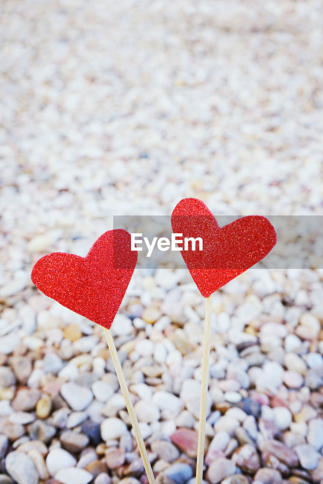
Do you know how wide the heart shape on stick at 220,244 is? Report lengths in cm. 4.7
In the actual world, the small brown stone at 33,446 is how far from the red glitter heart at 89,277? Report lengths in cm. 15.6
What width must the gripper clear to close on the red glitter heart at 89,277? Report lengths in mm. 49
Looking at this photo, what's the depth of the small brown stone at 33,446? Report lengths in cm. 33.7
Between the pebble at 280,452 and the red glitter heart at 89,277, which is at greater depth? pebble
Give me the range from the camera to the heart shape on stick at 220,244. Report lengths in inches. 9.8
